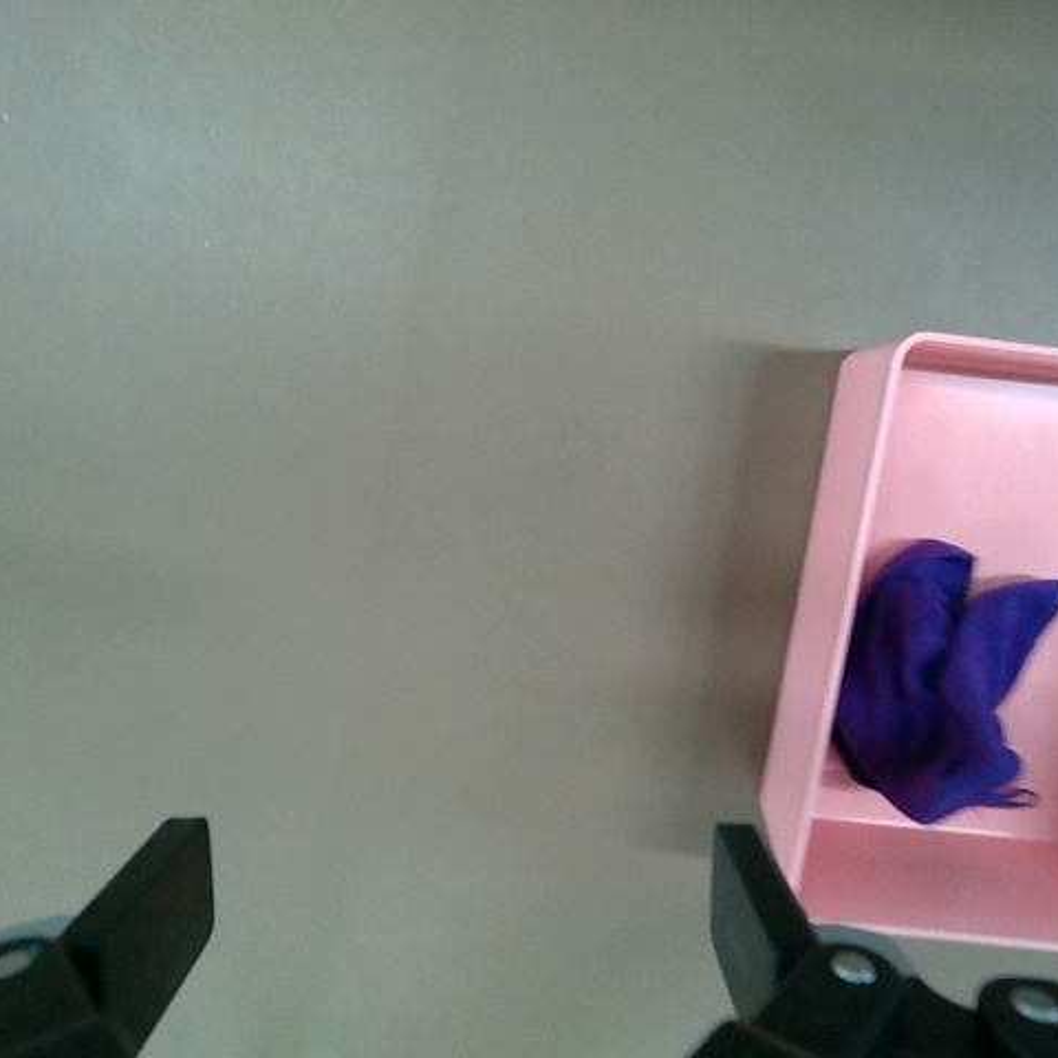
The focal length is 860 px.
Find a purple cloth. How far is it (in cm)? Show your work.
Location: (935, 660)
Edge pixels: (925, 824), (967, 553)
Apparent size = sqrt((967 - 925)**2 + (824 - 553)**2) = 274 px
Physical size ~ 16.0 cm
Distance from the camera = focal length * physical size / apparent size = 860 * 16.0 / 274 = 50.2 cm
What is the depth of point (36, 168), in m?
0.483
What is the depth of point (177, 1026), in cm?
60.8
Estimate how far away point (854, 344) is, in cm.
49.5
